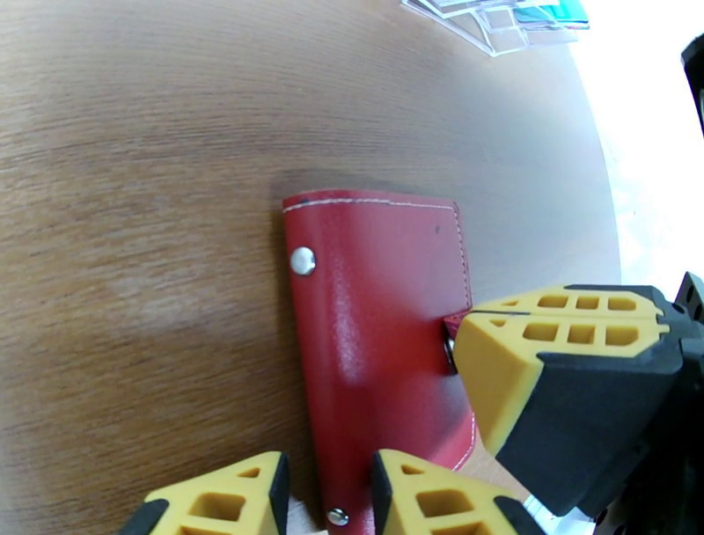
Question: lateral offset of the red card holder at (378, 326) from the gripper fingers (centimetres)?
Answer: 0.9 centimetres to the right.

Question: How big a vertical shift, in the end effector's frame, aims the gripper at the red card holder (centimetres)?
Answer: 3.0 centimetres up.

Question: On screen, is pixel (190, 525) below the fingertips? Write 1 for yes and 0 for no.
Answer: 1.

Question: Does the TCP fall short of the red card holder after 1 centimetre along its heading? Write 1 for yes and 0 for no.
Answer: 1

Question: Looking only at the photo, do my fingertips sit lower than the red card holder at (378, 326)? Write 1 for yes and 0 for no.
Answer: 1.

